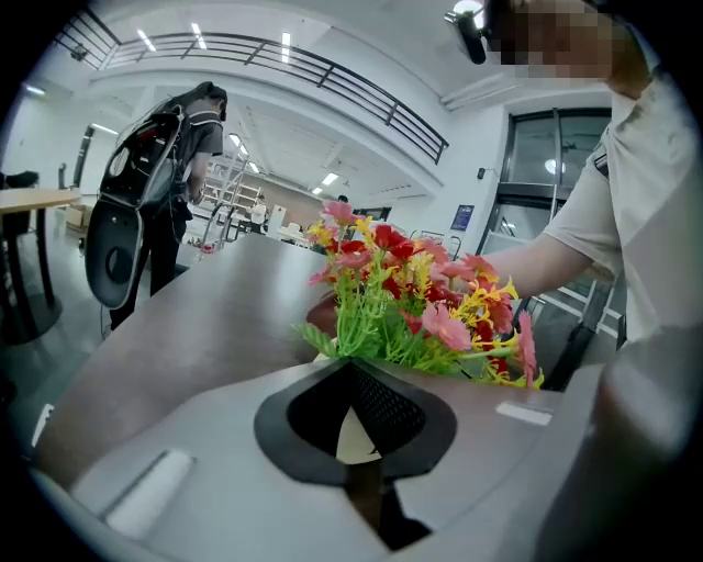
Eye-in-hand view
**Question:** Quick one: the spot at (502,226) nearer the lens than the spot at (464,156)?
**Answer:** Yes

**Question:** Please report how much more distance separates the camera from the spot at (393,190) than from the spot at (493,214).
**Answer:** Around 1.91 m

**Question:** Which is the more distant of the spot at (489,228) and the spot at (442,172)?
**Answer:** The spot at (442,172)

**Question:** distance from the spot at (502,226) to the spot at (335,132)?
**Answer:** Around 2.95 m

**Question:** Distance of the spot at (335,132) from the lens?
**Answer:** Around 2.00 m

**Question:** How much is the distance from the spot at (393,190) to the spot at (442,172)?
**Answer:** Around 1.52 m

